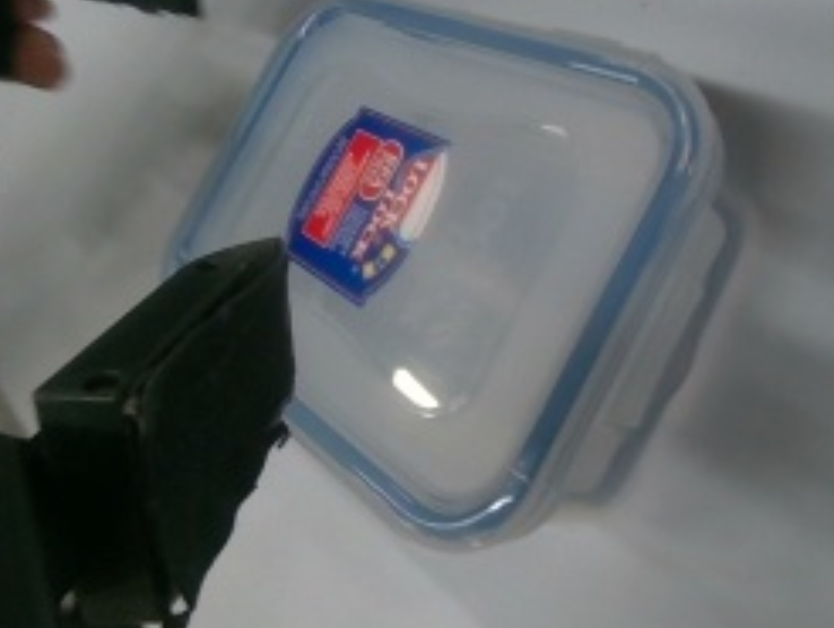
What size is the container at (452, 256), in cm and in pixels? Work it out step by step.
Real size ~ 12.1 cm
Opposite edges: (239, 133), (677, 377)
Size in the image = sqrt((677 - 239)**2 + (377 - 133)**2) = 501 px
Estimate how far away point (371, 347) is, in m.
0.139
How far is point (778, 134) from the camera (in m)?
0.164
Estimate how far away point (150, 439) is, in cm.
6.2
